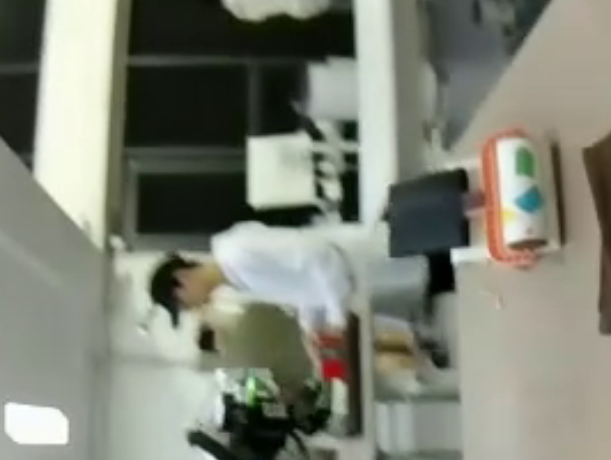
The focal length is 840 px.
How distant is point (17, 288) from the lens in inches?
171.10

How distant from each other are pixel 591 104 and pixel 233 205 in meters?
5.49

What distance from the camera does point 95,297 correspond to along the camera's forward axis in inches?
225.87

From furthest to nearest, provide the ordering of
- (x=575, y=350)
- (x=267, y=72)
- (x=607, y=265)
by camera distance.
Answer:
1. (x=267, y=72)
2. (x=575, y=350)
3. (x=607, y=265)

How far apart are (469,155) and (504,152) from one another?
0.39 m

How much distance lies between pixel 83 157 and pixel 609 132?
542.5 cm

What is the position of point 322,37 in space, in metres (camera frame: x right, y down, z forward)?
(0.137, -1.499, 6.433)

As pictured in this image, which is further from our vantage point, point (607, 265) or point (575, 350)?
point (575, 350)

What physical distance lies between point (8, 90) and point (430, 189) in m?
5.52

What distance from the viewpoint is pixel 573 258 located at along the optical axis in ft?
2.47

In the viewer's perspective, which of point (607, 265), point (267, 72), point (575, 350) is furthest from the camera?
point (267, 72)

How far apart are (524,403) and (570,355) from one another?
6.40 inches

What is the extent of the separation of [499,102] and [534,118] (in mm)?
151

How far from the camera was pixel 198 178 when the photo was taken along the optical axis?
6141 mm

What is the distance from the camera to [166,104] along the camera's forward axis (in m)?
6.20

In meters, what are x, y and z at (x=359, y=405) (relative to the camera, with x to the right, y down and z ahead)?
(0.163, 0.525, 2.469)

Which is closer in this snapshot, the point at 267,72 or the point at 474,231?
the point at 474,231

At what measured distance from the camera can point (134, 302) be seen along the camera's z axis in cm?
582.5

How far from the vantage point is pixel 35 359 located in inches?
180.64

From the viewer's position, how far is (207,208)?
611.7cm

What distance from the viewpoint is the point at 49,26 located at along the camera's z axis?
19.403 ft

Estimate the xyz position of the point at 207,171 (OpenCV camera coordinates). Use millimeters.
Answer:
(-719, -437, 6158)
